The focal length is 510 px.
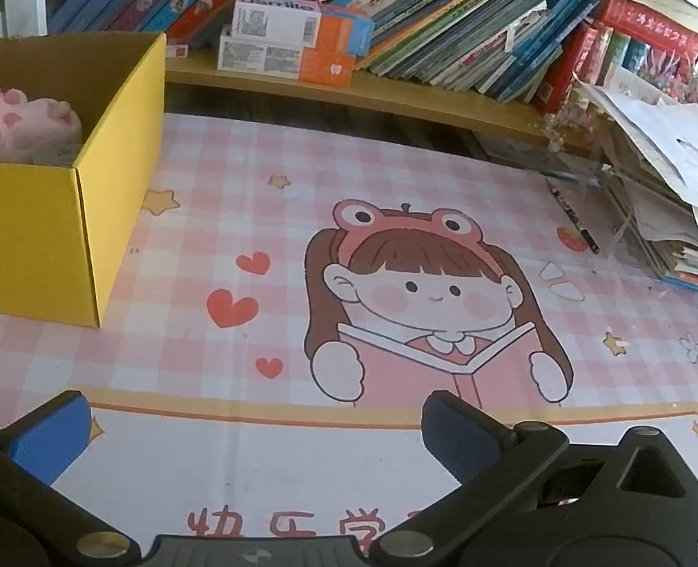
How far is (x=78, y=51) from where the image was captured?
35.2cm

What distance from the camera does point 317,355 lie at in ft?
1.059

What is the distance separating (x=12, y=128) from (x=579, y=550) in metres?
0.415

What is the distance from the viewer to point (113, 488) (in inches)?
8.92

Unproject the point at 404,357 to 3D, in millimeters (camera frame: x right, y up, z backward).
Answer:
(37, -49, -339)

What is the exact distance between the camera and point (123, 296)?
314 mm

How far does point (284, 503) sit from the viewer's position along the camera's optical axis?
248 mm

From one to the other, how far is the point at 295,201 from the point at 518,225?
8.90 inches

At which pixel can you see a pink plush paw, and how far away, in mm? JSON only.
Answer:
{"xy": [16, 131], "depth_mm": 320}

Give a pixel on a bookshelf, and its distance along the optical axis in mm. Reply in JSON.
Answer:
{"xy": [340, 0], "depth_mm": 512}

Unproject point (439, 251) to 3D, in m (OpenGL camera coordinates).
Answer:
(0.077, 0.027, -0.433)

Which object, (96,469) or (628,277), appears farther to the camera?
(628,277)

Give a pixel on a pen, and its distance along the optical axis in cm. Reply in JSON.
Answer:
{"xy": [576, 224], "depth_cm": 52.8}

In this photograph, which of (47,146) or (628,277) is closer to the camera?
(47,146)

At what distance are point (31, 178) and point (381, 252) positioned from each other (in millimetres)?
270

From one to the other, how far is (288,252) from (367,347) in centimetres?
9.9

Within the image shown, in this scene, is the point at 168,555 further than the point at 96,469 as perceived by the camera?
No

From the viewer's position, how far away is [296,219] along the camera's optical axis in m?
0.416

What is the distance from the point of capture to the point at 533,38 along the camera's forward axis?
1.873ft

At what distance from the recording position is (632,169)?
1.701 feet
